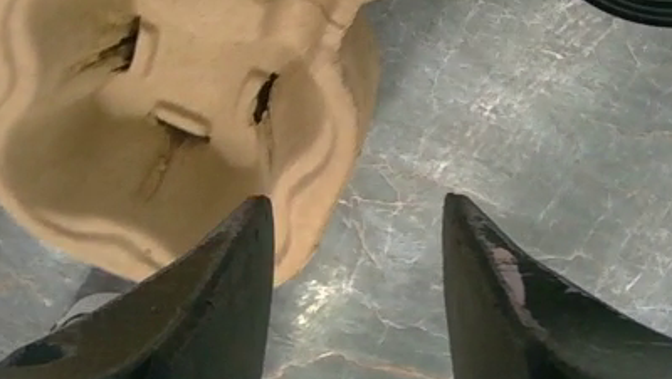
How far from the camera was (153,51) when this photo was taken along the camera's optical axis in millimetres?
226

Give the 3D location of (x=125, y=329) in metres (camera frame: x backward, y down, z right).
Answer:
(-0.084, 0.016, -0.024)

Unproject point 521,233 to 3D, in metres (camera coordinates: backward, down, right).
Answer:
(-0.297, 0.018, 0.076)

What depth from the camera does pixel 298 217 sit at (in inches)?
7.94

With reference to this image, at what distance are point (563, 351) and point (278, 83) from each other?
0.165m

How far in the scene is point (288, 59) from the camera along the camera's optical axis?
217mm

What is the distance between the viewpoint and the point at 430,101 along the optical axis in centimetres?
26.7

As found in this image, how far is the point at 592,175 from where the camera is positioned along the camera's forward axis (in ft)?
0.903

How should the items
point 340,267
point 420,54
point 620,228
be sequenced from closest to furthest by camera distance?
point 420,54
point 620,228
point 340,267

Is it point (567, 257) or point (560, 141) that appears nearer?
point (560, 141)

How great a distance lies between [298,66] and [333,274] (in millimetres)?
143

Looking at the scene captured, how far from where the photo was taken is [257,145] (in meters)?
0.242

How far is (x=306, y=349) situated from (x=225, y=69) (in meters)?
0.171

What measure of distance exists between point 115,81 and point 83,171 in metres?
0.031

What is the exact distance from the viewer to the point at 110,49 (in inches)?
8.74

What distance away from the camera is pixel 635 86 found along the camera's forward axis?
251 mm

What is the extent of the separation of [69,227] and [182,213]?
0.034 metres

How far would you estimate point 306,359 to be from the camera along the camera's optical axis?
14.12 inches

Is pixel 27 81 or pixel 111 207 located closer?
pixel 27 81

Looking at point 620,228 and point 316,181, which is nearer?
point 316,181

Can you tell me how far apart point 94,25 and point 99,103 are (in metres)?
0.035

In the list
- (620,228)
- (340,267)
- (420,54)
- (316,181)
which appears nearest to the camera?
(316,181)

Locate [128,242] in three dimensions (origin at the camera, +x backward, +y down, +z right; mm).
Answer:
(-225, 16, -63)
